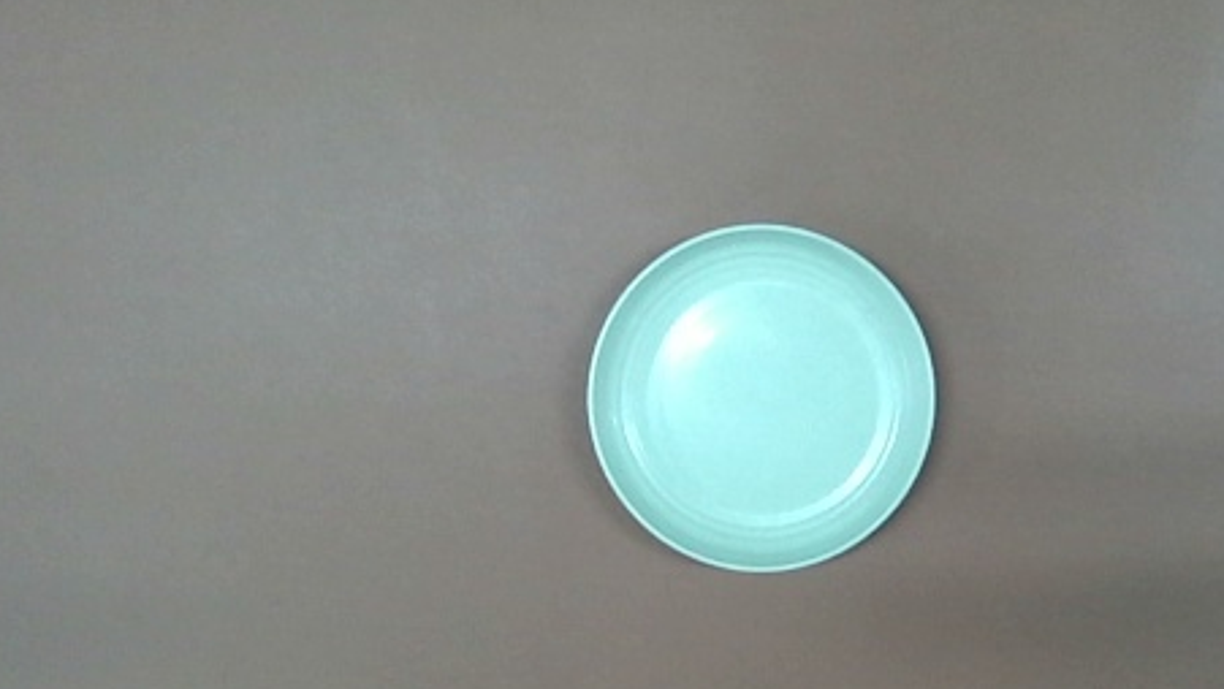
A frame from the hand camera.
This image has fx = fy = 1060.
Tell me the distance from the camera to the pale green round plate. Give it in centimetres. 62.4
What does the pale green round plate measure across? Give it in centimetres. 20.1
